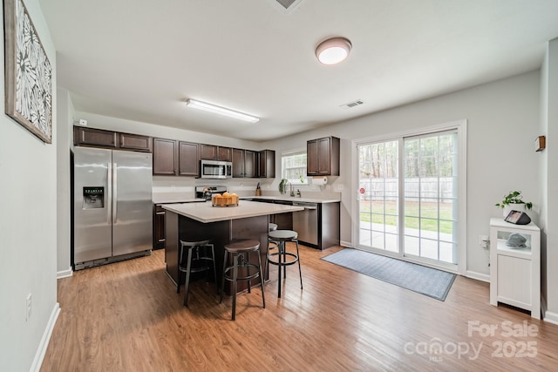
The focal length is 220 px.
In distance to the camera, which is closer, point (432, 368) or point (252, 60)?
point (432, 368)

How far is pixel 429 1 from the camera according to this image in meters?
1.54

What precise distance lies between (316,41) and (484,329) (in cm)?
293

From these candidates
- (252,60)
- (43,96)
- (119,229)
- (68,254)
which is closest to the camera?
(43,96)

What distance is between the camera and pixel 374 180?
3.94m

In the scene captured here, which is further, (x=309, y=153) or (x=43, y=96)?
(x=309, y=153)

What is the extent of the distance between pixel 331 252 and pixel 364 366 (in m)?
2.52

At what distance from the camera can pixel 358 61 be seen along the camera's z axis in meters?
2.26

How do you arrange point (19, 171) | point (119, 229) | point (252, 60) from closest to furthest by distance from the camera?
point (19, 171) → point (252, 60) → point (119, 229)

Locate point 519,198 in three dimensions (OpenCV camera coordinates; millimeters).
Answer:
(2826, 144, 2541)

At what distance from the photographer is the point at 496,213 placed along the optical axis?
271 centimetres

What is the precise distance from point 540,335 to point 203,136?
590cm

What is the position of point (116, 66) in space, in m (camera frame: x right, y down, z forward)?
(-1.77, -1.30, 2.35)

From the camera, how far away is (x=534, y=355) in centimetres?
159

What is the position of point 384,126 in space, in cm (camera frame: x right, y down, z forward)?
(183, -103, 375)

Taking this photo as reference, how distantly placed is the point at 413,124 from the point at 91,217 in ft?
17.0

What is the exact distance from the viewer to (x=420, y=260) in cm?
340

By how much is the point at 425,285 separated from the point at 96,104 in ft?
17.7

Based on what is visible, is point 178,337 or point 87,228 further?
point 87,228

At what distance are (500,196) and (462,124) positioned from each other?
1.03 meters

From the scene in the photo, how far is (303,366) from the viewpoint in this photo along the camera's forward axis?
1484 millimetres

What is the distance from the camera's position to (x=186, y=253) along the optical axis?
259 centimetres

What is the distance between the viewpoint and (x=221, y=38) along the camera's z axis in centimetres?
192
